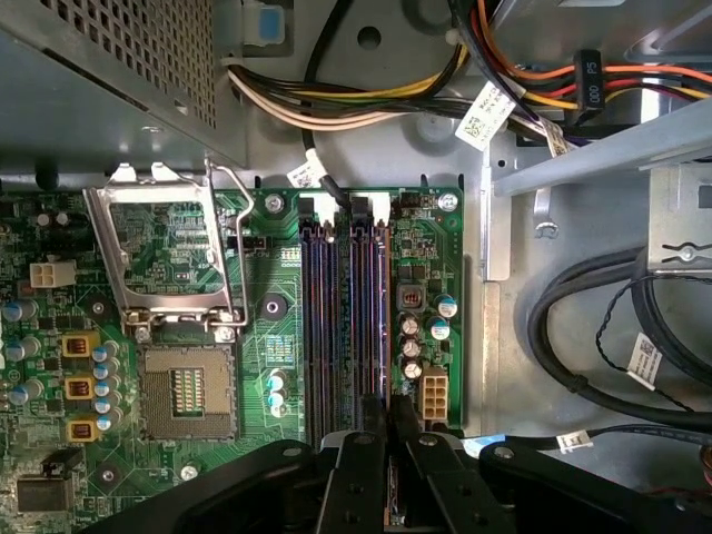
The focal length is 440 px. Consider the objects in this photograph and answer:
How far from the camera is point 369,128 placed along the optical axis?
189 millimetres

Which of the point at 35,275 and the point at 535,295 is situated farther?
the point at 535,295

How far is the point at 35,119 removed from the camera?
0.337 feet

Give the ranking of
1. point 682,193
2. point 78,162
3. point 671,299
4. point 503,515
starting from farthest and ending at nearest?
1. point 671,299
2. point 78,162
3. point 682,193
4. point 503,515

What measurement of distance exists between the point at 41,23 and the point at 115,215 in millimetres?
119

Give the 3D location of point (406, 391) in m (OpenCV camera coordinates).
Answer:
(0.020, 0.049, 0.181)

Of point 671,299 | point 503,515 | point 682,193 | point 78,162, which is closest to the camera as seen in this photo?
point 503,515

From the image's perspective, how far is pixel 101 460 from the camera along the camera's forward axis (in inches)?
7.53

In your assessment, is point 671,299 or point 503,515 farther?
point 671,299

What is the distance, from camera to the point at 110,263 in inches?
6.68

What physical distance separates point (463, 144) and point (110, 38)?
0.465 feet

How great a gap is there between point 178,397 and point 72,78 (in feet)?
0.475

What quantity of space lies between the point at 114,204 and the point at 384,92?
4.51 inches

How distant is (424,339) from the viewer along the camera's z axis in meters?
0.183

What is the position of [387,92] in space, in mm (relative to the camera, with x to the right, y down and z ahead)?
(13, -73, 178)

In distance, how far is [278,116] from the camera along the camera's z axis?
17.1cm

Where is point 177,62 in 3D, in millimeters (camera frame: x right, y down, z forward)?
(-49, -57, 118)

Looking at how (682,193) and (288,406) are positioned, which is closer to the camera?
(682,193)

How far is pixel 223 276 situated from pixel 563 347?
154 mm

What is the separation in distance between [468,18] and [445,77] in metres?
0.034

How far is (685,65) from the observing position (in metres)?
0.165

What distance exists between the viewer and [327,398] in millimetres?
179

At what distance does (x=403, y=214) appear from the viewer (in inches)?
7.16
